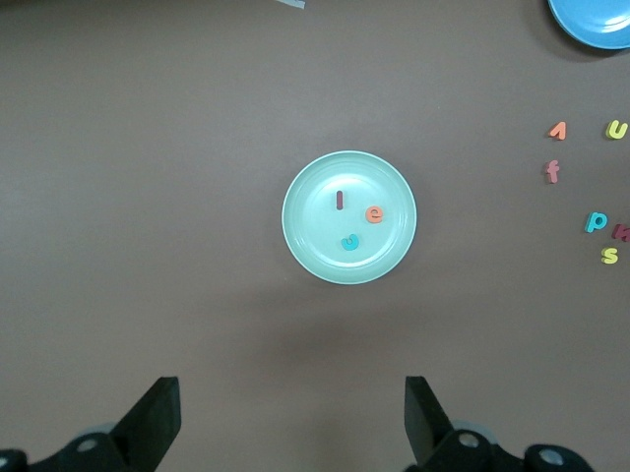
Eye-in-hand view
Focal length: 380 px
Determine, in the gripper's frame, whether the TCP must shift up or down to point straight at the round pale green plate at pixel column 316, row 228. up
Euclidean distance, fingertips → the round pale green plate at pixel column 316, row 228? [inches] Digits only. 16.7
